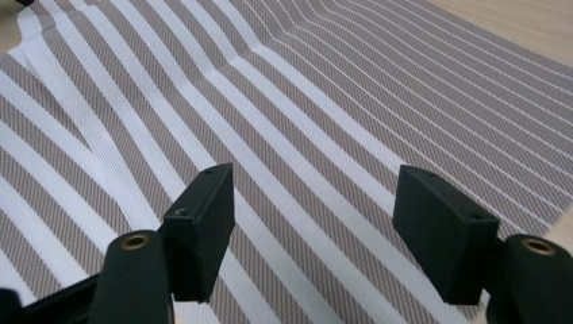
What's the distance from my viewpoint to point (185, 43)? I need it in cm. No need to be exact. 25 cm.
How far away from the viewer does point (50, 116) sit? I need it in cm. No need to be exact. 21 cm.
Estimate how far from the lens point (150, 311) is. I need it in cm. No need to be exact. 5 cm.
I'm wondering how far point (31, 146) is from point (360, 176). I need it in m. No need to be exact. 0.22 m.
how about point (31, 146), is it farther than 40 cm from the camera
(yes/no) No.
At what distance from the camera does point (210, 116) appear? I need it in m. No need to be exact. 0.21 m.
